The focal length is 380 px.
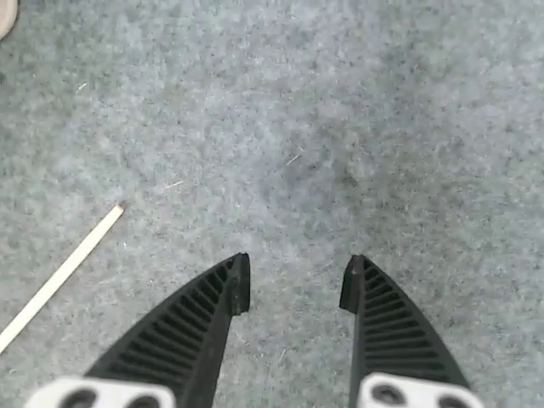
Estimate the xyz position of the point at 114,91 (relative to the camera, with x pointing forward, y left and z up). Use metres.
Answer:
(0.180, 0.078, 0.053)

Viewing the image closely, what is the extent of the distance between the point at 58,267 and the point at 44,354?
40 millimetres

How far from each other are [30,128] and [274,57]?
4.66 inches

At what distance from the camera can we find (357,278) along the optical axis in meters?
0.121

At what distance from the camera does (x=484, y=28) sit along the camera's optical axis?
7.16 inches

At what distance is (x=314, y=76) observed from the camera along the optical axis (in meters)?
0.180

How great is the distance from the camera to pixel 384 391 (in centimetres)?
7.4

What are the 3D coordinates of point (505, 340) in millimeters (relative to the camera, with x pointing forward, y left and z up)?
(180, -104, -64)

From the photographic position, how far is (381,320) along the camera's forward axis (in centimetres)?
10.0

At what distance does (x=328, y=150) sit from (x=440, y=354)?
110 mm

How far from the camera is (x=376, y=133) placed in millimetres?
179

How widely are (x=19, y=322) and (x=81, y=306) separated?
0.028 m

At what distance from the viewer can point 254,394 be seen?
178 millimetres

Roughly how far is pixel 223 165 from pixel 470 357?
0.147m

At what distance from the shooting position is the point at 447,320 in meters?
0.180

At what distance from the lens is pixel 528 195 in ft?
0.596

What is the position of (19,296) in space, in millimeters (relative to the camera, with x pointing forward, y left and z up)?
(175, 120, -42)

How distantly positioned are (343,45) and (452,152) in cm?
7.1
